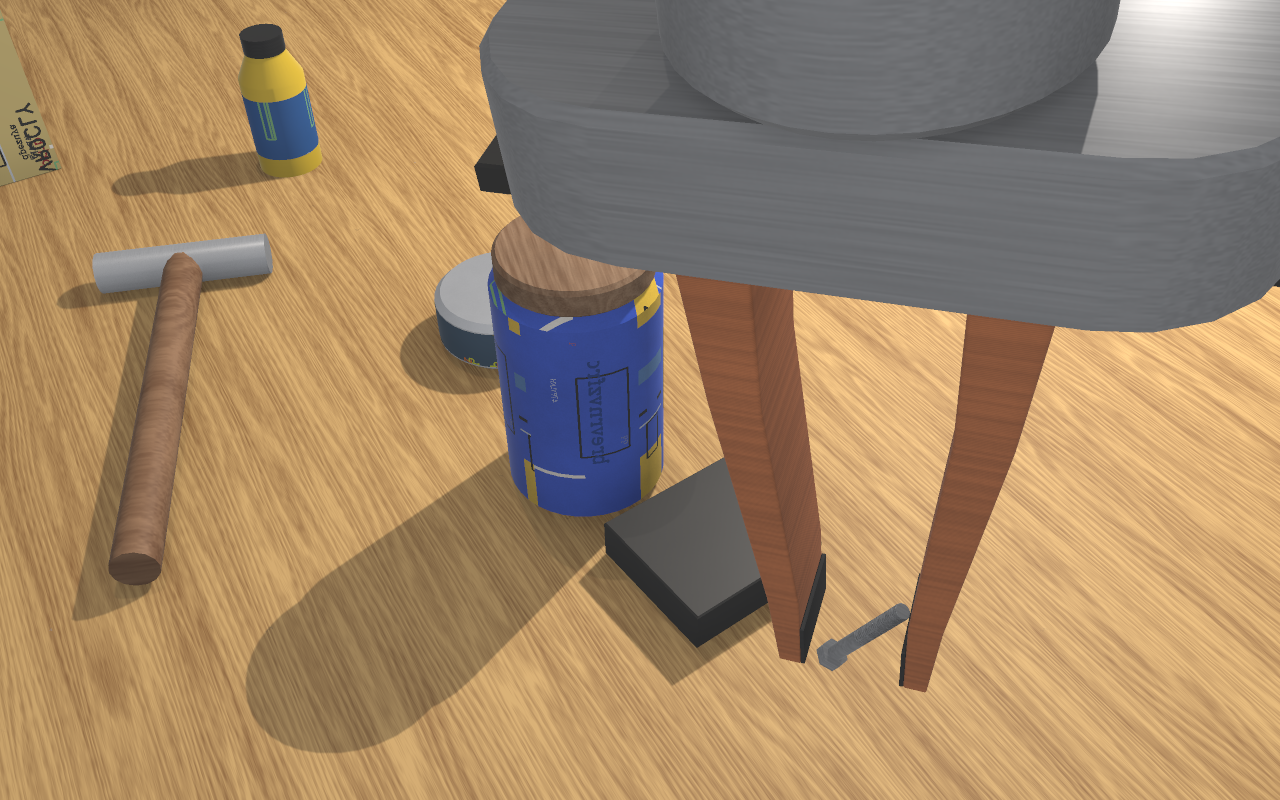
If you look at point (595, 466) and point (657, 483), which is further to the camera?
point (657, 483)

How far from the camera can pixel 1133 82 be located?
144mm

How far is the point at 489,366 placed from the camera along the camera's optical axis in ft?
2.364

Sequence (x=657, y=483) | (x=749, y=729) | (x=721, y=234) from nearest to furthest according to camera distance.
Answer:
(x=721, y=234) < (x=749, y=729) < (x=657, y=483)

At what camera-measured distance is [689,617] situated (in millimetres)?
560

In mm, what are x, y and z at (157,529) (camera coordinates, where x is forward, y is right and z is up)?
(606, -248, -67)

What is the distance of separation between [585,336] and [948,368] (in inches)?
10.91

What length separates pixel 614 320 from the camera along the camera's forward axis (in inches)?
21.53

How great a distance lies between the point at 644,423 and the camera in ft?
1.974

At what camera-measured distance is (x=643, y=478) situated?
0.627m

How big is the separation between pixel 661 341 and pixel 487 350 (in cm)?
16.1

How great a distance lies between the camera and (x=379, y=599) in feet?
1.950

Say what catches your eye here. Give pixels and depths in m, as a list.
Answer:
- bolt [858, 638]: 0.271 m
- bottle [277, 104]: 0.860 m

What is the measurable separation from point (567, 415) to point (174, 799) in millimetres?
245

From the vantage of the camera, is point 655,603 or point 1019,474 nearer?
point 655,603

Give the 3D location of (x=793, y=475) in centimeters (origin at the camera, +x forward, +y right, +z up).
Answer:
(23.5, 3.1, -1.5)

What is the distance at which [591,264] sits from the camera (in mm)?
549

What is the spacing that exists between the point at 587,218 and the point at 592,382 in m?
0.398
